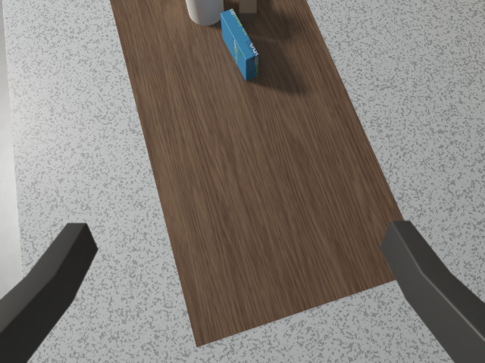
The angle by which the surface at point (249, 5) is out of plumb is 90 degrees.
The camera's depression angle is 76 degrees.
